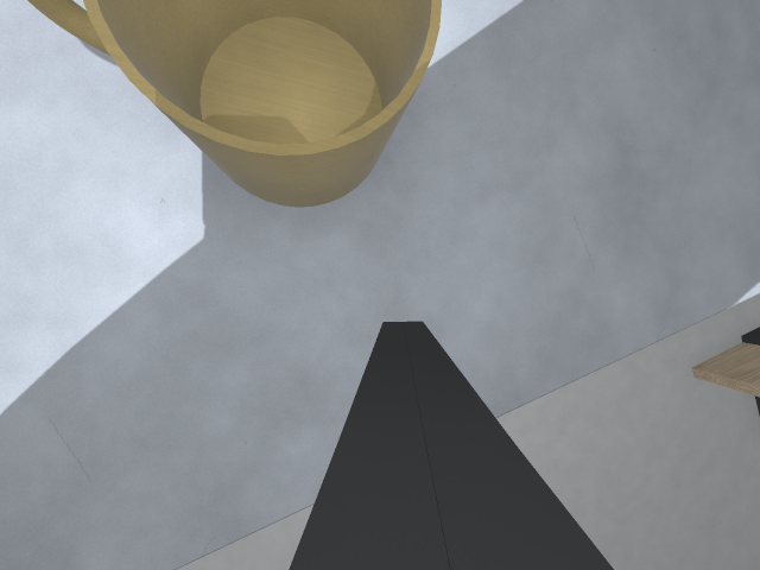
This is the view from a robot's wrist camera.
Q1. Along the tool's pointing axis, how far past the tip is the mug?
A1. 7.3 cm

Q2. Would the hand remain short of the surface at 583,44 following a 30 cm forward move along its axis? Return a boolean.
A2. false

Q3. in gripper-cam coordinates, is the mug an up move or a down move?
A3. up

Q4. gripper cam: up or down to line up with the surface at 11,18?
A4. up

Q5. Up or down from the gripper's aim in the wrist cam: how far to the surface at 583,44?
A5. 12.3 cm up

Q6. Find: distance between gripper tips and the surface at 105,309.
A6. 14.0 cm

Q7. How far ahead of your fingertips is the surface at 11,18, counting only the way the gripper faces?
A7. 6.6 cm

